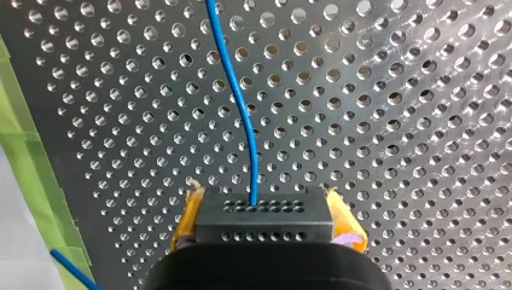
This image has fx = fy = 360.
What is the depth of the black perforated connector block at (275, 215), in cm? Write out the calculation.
Physical span ≈ 3.7 cm
Edges: (198, 215), (330, 215)
Apparent span = 330 - 198 = 132 px
Depth = focal length * physical span / apparent span = 360 * 3.7 / 132 = 10.1 cm
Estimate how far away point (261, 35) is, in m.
0.239
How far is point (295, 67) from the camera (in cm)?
24.6
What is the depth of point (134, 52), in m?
0.256
